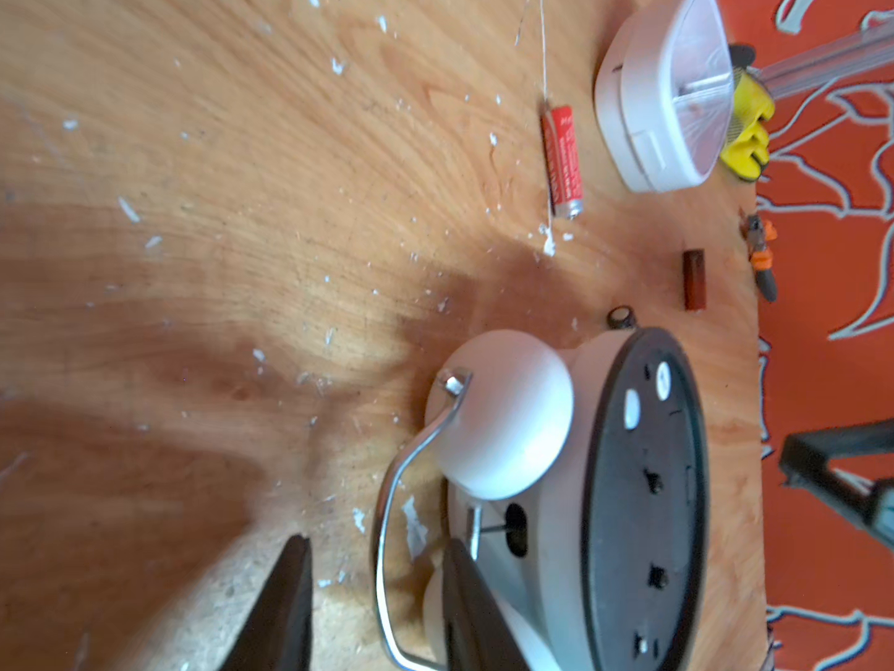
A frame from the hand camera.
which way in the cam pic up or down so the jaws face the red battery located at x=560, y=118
Up.
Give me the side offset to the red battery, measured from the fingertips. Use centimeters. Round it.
Right by 8 cm.
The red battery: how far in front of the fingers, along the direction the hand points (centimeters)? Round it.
15 cm.
